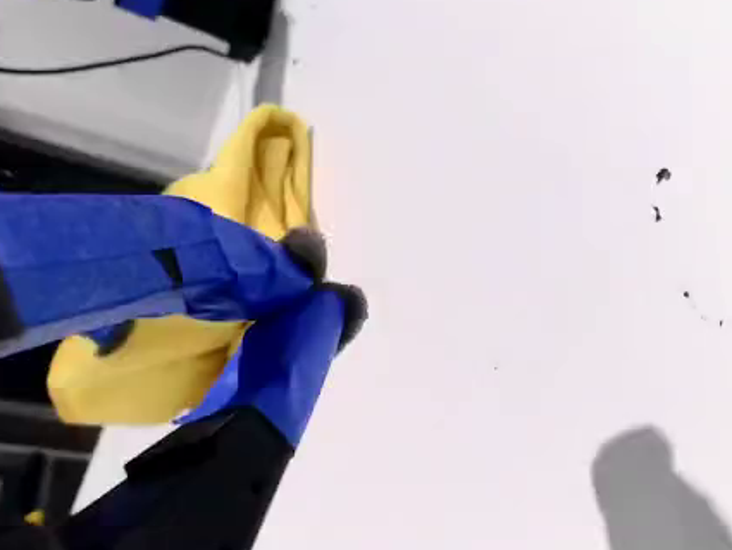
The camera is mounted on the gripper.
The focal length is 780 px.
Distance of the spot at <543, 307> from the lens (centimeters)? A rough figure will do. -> 19 cm.
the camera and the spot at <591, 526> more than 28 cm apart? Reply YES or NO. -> NO.
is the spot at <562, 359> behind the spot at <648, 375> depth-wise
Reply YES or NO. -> YES.
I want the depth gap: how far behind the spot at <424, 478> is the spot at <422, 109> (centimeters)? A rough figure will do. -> 6 cm.
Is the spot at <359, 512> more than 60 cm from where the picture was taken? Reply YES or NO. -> NO.
